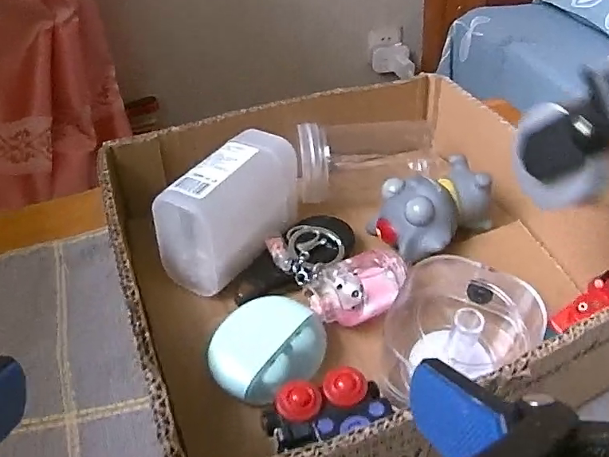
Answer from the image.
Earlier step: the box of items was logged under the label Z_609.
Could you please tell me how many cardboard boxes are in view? There is one cardboard box.
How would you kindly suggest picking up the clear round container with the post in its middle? Grip its sides gently, without squeezing hard.
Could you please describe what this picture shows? An open cardboard box holds clear and translucent containers, a rounded mint-coloured case, a grey toy, a keychain and other small items, with parts of a gripper visible at the edges.
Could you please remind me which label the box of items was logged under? Z_609
depth from camera for the pink curtain seen at (10, 22)
Use millimetres. 766
